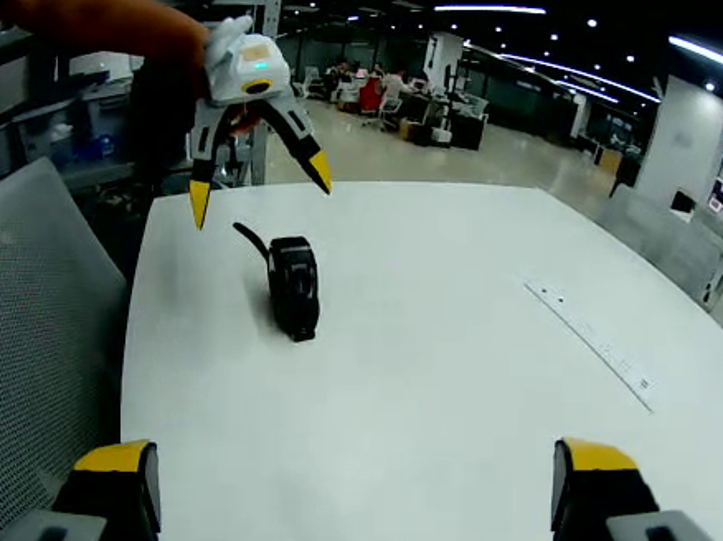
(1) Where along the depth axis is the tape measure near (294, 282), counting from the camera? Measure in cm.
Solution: 35.0 centimetres
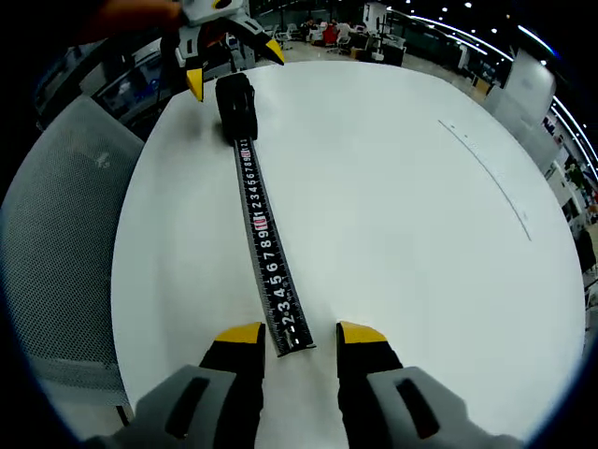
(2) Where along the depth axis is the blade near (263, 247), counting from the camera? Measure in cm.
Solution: 15.1 centimetres
